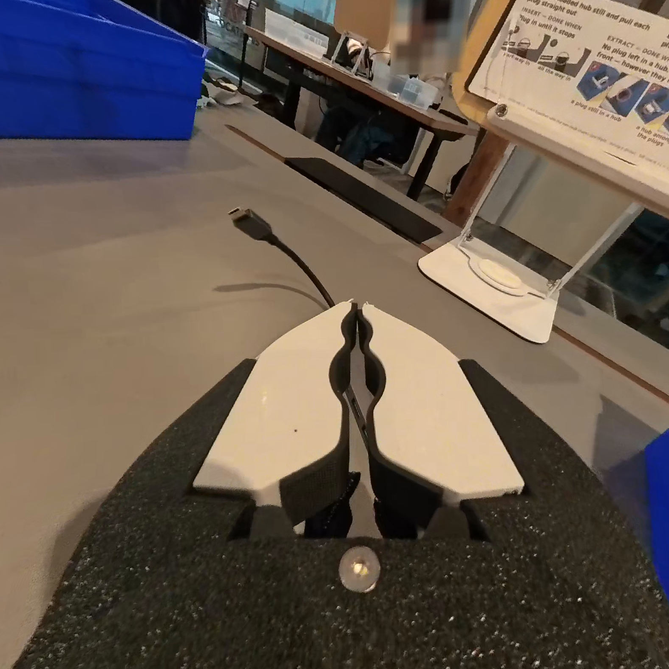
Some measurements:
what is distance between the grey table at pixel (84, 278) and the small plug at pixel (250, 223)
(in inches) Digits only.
4.3
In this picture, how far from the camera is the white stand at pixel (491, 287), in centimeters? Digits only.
40.9
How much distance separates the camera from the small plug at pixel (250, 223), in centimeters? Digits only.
22.3
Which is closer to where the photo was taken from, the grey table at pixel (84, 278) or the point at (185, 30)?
grey table at pixel (84, 278)
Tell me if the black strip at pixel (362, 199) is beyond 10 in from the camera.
Yes.
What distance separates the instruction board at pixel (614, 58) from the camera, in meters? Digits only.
0.303
